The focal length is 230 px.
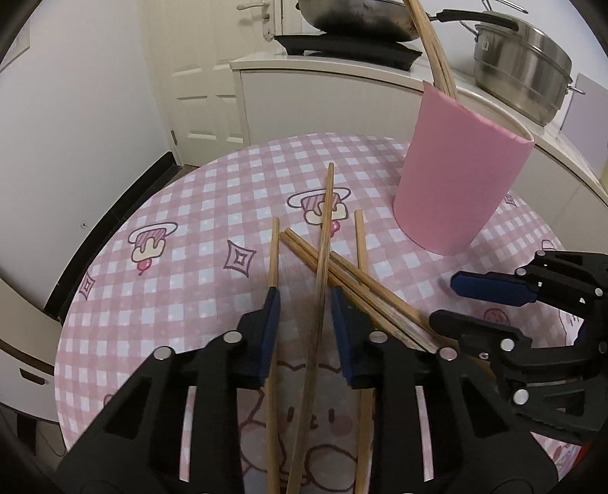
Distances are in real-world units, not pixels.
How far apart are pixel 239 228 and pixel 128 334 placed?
120 millimetres

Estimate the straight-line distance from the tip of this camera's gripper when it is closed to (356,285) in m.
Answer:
0.034

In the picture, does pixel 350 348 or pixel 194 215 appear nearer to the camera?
pixel 350 348

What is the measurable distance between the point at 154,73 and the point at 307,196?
144.5 cm

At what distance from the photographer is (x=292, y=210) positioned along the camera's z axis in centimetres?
18.9

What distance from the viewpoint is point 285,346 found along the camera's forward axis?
12.4cm

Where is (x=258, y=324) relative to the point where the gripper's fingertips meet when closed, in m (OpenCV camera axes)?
(-0.018, 0.001, -0.044)

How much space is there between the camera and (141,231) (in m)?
0.177

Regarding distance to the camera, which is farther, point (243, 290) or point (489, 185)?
point (243, 290)

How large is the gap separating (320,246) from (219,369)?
4.42 inches

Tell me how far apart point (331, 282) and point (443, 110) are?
12.4 centimetres

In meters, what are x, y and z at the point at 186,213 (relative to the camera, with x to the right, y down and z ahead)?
(-0.106, -0.018, 0.189)

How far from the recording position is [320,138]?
26.4cm

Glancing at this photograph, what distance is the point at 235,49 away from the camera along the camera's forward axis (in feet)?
2.439

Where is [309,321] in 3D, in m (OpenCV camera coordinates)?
(0.002, 0.052, 0.133)

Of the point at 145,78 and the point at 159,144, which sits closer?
the point at 145,78

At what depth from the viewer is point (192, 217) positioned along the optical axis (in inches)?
7.32

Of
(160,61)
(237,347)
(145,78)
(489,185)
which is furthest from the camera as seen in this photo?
(145,78)

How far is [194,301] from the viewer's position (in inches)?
5.49

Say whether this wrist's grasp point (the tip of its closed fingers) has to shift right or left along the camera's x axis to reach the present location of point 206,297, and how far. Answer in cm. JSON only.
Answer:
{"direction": "left", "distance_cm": 6.5}

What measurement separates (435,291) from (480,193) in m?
0.073

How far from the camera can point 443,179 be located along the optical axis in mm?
122

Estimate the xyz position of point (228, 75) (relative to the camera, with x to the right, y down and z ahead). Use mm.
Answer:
(-353, -729, 856)

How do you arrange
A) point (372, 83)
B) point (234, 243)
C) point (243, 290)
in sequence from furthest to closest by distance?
point (372, 83), point (234, 243), point (243, 290)

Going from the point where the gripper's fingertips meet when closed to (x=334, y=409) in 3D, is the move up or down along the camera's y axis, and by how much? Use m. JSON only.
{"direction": "down", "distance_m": 0.060}

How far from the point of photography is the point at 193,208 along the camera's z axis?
0.193 m

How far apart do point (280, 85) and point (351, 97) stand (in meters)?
0.134
